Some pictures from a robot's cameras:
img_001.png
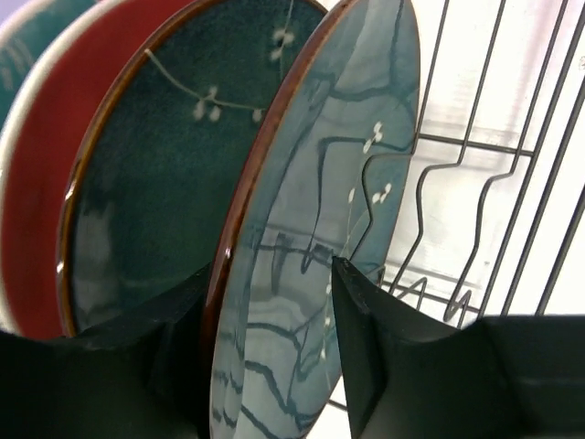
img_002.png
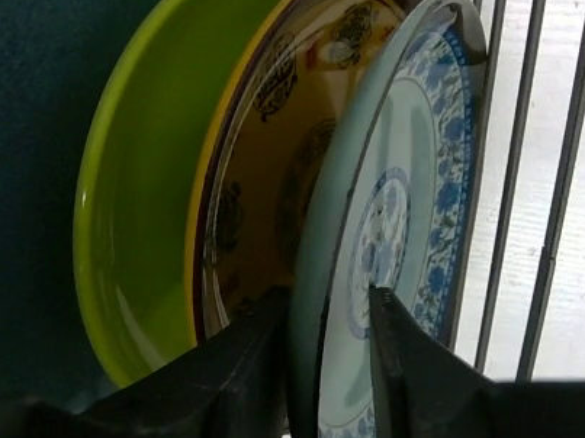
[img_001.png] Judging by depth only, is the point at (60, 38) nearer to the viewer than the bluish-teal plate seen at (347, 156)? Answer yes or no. yes
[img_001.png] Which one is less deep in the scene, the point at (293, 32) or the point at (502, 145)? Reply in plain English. The closer one is the point at (293, 32).
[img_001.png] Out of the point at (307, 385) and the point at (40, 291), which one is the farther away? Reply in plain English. I'd go with the point at (307, 385).
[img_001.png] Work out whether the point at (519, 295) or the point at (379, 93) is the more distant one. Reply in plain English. My answer is the point at (519, 295).
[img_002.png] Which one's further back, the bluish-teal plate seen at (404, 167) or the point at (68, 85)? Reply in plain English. That's the bluish-teal plate seen at (404, 167).
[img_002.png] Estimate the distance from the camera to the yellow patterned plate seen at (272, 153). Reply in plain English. I'd estimate 162 millimetres.
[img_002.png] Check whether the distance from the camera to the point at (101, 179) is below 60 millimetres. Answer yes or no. no
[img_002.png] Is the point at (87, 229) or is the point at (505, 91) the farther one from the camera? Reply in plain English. The point at (505, 91) is the more distant one.
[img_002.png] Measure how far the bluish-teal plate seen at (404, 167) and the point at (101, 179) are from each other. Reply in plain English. I'd say 91 millimetres.
